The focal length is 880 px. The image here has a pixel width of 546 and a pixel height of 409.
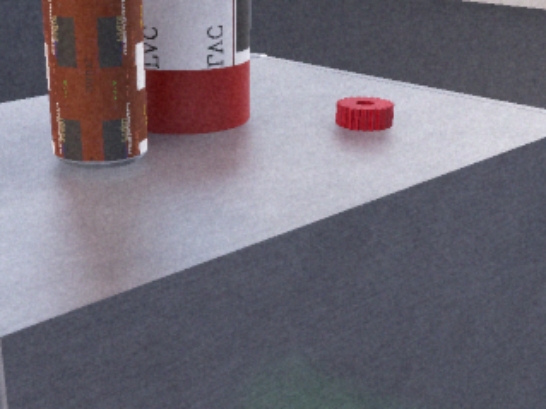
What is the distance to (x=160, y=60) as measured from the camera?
1.735 ft

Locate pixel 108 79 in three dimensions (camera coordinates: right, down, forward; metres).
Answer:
(-0.086, -0.065, 0.458)

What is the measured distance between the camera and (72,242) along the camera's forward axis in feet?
1.242

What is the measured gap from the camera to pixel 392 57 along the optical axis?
2093 mm

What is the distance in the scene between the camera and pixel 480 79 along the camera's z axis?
6.115ft

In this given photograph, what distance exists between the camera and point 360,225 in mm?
432

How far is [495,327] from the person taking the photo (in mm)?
566

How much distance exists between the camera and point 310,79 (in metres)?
0.701

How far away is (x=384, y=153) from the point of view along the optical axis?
0.511 metres

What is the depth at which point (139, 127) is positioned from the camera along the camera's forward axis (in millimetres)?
481
